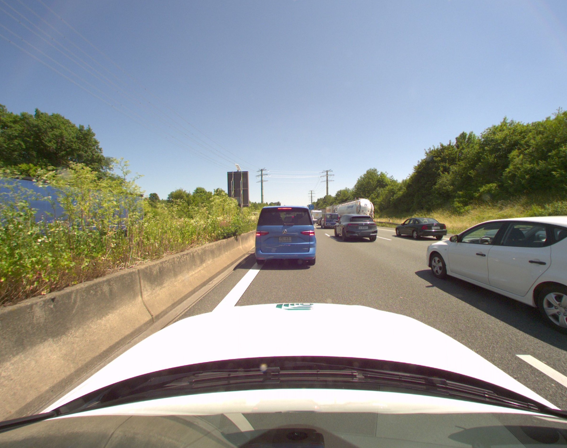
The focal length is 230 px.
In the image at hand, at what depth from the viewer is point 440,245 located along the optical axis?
17.7 ft

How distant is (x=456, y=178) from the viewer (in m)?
31.1

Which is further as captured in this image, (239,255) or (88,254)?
(239,255)

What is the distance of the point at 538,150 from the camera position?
20.4 metres

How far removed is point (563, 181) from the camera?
1816 cm

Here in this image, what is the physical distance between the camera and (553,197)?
17.8m

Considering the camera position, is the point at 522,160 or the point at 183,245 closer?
the point at 183,245

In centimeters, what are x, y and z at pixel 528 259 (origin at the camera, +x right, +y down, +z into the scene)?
(358, 51, 325)

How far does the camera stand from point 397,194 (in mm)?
42886

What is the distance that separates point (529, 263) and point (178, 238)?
246 inches

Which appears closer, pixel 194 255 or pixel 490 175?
pixel 194 255

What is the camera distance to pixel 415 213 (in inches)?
1347

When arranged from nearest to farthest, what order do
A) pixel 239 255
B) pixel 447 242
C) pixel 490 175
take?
pixel 447 242 → pixel 239 255 → pixel 490 175

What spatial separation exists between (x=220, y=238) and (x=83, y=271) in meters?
4.86

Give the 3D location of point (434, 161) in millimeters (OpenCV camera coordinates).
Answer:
(23768, -9638, 34985)

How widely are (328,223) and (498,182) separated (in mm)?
18480

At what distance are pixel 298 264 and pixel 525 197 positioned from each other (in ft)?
83.6

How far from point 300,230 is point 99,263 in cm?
466

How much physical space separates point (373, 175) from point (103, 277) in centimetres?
7232

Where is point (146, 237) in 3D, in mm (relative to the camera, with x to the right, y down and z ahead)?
(-2565, 237, 4453)

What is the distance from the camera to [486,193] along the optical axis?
79.9 ft

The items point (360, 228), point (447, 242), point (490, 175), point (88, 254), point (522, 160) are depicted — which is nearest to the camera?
point (88, 254)

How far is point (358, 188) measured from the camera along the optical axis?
73.7 metres
